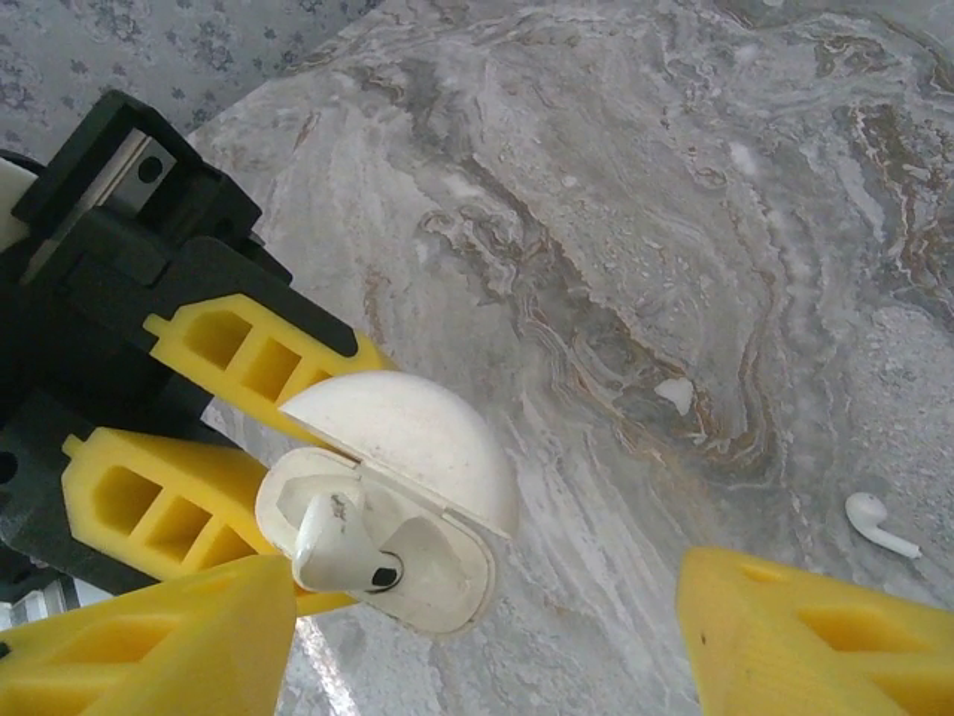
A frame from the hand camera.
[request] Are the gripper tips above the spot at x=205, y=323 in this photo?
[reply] No.
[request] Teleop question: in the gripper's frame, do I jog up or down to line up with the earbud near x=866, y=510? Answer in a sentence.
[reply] Move down.
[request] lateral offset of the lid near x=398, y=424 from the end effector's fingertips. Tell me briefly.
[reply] From here, 0.014 meters to the left.
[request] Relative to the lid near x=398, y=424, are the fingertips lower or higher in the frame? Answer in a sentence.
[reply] The fingertips are lower in the frame.
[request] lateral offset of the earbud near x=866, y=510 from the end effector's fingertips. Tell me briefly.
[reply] From here, 0.168 meters to the right.
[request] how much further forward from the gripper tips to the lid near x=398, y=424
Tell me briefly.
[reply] 0.011 meters along the approach axis.
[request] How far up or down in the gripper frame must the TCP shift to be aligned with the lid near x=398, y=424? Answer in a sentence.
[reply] It's 0.022 meters up.
